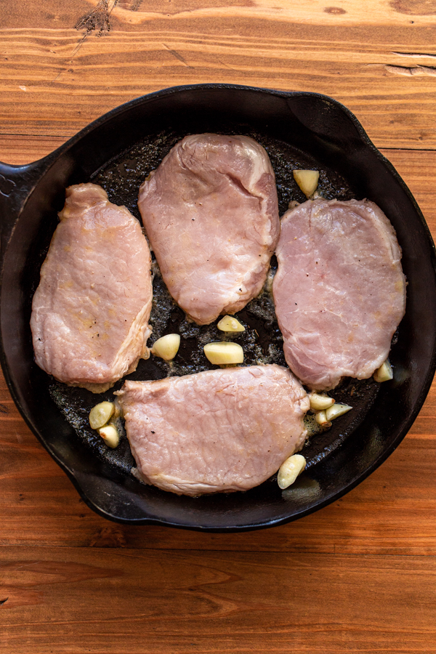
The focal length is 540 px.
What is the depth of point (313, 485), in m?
0.380
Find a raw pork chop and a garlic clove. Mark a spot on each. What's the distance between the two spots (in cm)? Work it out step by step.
Raw pork chop: at (93, 293), depth ~ 37.4 cm
Garlic clove: at (224, 352), depth ~ 38.1 cm
Offset across the image ~ 9.9 cm
Depth offset = 38.1 - 37.4 = 0.7 cm
Total distance = sqrt(offset across the image**2 + depth offset**2) = sqrt(9.9**2 + 0.7**2) = 9.9 cm
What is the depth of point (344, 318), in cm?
38.2
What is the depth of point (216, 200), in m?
0.378
